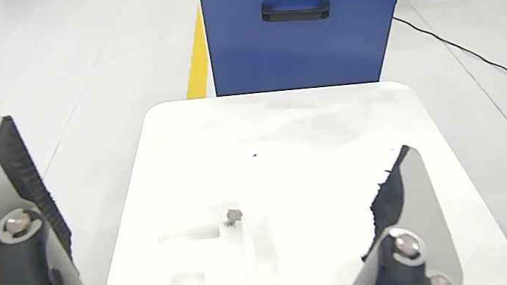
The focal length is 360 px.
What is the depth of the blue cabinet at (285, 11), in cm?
75.0
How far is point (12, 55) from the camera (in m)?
2.378
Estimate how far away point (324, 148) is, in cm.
67.6
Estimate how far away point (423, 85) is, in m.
1.663
